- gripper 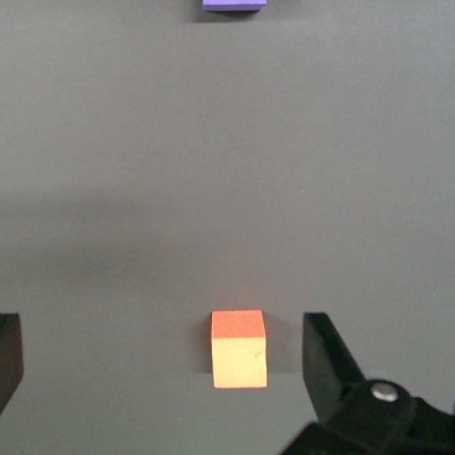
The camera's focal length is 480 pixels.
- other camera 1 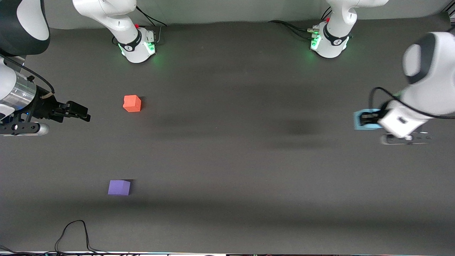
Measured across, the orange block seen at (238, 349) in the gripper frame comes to 6.3 centimetres.
